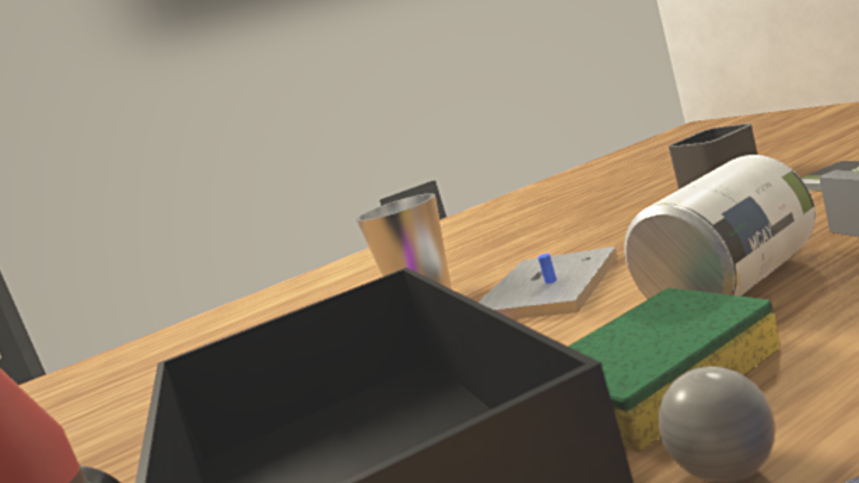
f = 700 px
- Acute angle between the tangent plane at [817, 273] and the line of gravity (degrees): 90
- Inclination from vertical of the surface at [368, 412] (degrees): 90
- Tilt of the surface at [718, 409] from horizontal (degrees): 47
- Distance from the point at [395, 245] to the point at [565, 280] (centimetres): 14.4
